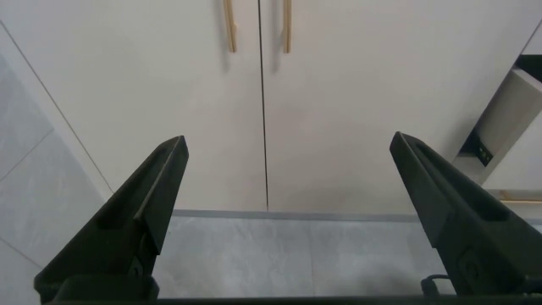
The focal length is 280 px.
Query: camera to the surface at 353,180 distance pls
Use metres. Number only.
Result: 0.571
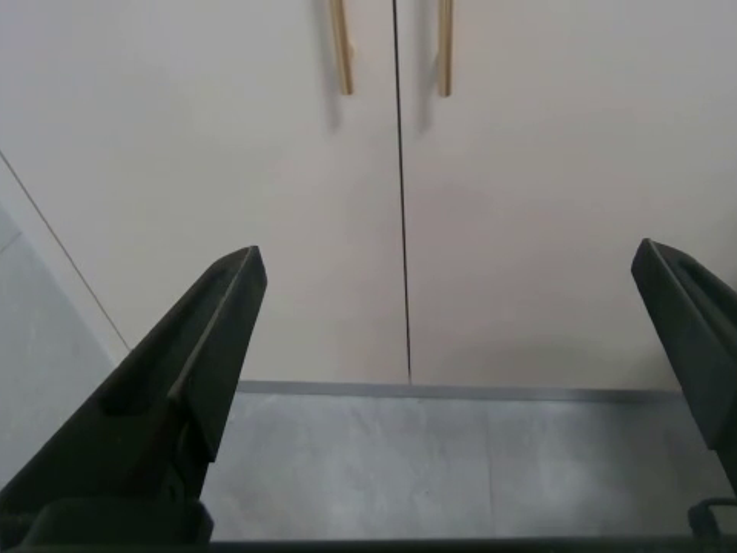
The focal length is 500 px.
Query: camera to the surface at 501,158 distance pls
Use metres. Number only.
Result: 0.417
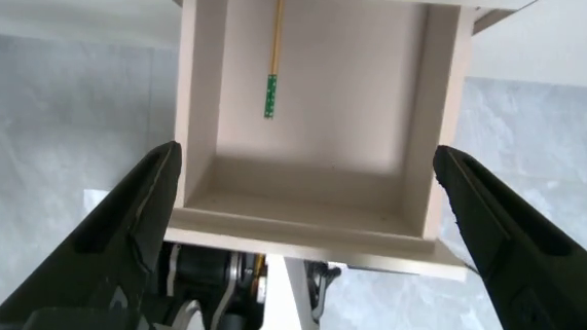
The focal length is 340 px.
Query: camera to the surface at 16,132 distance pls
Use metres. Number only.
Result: 0.941
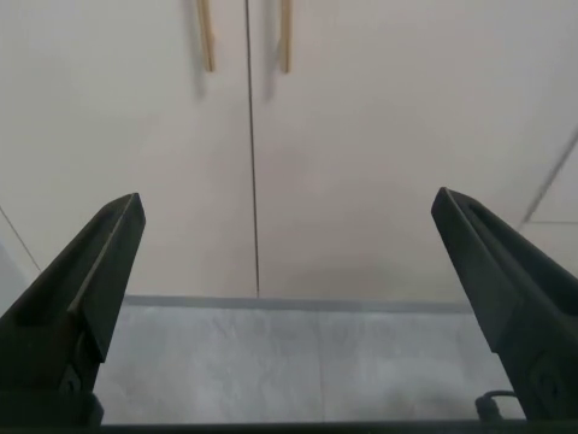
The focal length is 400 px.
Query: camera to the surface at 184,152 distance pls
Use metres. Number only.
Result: 0.458
